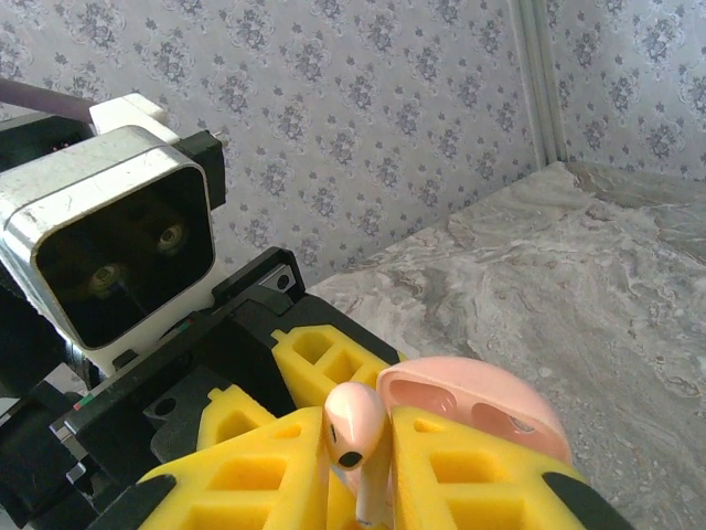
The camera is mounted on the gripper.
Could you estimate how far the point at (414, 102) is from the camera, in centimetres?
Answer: 67.8
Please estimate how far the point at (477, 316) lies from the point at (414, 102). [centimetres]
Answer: 38.1
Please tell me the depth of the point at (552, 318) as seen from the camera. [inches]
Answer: 16.5
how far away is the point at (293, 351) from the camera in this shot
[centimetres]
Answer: 13.0
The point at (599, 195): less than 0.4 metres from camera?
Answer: no
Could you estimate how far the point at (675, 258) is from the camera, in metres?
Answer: 0.428
